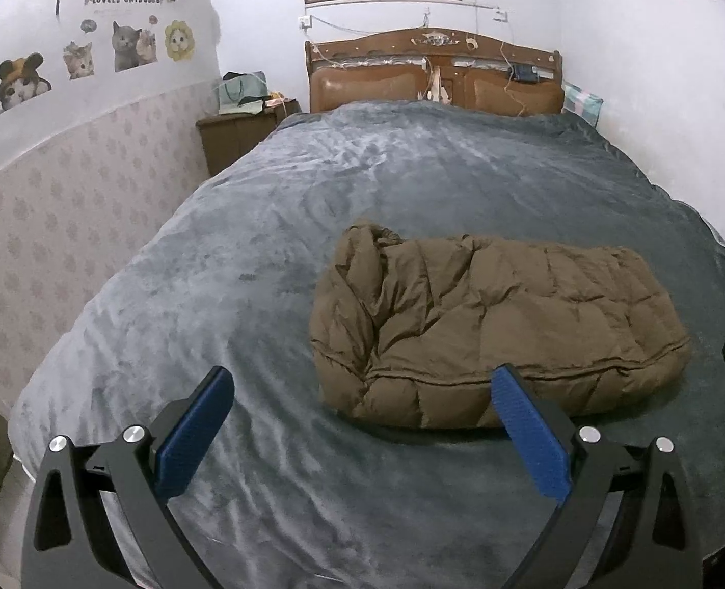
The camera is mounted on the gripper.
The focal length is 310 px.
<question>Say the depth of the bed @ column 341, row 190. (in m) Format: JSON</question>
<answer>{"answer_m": 0.792}</answer>
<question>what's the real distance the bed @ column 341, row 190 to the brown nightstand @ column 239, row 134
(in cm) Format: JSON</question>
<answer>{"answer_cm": 141.3}</answer>
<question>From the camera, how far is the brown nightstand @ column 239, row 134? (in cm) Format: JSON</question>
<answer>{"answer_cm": 173.3}</answer>
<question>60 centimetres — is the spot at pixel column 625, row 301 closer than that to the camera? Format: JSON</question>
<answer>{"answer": true}</answer>
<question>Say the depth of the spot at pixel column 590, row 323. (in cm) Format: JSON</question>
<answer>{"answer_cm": 32.2}</answer>
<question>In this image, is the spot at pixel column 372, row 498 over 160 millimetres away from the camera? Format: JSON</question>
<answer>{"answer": true}</answer>
